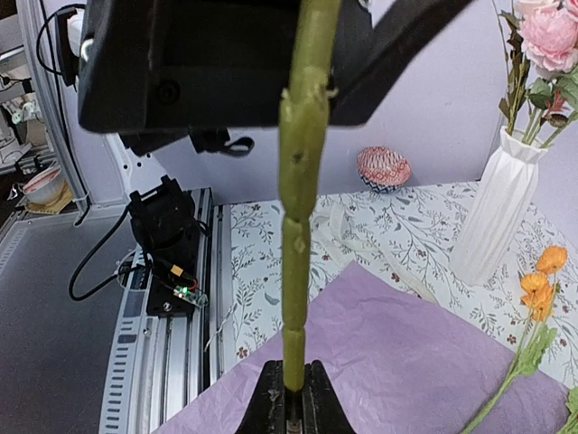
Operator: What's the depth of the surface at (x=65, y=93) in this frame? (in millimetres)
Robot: ~452 millimetres.
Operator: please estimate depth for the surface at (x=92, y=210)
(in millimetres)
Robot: ~588 millimetres.
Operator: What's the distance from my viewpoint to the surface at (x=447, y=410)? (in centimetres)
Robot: ~27.4 centimetres.
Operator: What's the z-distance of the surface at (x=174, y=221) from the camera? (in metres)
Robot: ~0.382 metres.
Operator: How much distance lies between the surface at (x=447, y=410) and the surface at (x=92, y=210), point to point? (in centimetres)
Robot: ~73.6 centimetres.
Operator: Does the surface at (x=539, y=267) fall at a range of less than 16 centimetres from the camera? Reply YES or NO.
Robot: NO.
